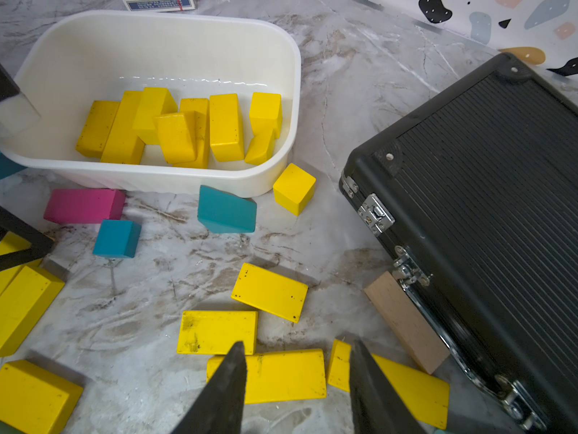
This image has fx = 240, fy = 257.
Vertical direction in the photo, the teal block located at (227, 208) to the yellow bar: down.
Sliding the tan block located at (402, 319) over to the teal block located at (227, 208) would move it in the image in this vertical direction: up.
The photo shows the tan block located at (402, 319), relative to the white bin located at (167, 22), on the right.
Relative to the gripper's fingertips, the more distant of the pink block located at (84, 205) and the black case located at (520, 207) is the pink block.
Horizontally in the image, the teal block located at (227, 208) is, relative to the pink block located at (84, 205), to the right.
